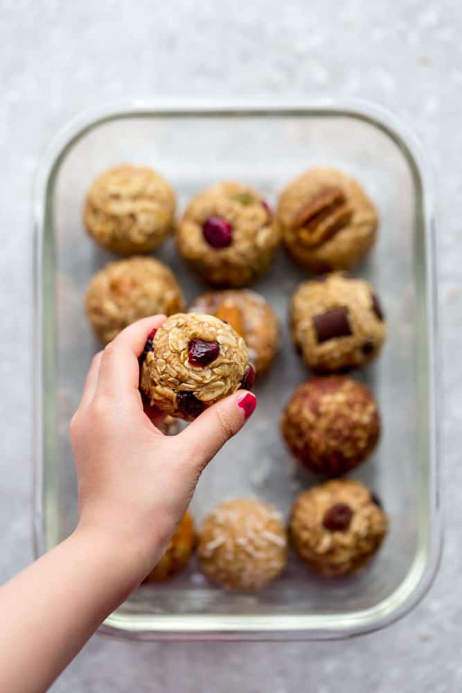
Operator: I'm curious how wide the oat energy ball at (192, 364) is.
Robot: Probably around 3.6 cm.
